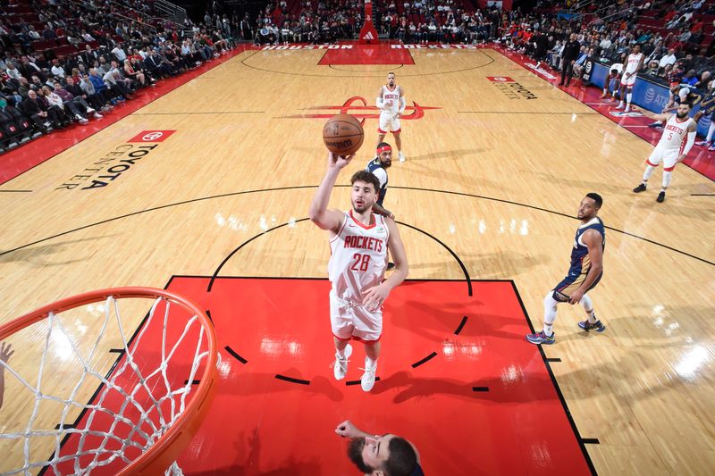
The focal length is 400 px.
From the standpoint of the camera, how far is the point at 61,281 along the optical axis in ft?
17.6

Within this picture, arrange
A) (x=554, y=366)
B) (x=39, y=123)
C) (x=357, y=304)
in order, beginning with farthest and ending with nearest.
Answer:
(x=39, y=123) > (x=554, y=366) > (x=357, y=304)

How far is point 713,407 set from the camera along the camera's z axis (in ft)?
11.9

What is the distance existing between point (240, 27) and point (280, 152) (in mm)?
20254

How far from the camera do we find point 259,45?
2333 centimetres

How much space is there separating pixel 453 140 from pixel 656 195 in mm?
4262

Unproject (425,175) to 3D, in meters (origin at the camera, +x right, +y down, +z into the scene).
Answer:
(1.38, -1.26, 7.99)

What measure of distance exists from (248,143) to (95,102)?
6.26m

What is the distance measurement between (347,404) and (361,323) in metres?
0.93

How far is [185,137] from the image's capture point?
33.2ft

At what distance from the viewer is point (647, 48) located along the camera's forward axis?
46.0 ft

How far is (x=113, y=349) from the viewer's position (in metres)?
4.32

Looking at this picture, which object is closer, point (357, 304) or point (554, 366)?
point (357, 304)

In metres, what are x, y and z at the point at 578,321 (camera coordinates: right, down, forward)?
(2.56, 0.96, 4.59)

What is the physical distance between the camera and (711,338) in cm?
432

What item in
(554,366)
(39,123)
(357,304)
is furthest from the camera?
(39,123)

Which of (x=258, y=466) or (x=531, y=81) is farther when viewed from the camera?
(x=531, y=81)

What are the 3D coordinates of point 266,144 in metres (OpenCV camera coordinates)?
(-2.20, -2.28, 9.63)

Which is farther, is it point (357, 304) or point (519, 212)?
point (519, 212)

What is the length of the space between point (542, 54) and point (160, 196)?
1708 cm

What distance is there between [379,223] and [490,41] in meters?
25.6

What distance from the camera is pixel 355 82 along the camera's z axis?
48.7ft

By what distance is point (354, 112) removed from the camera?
459 inches
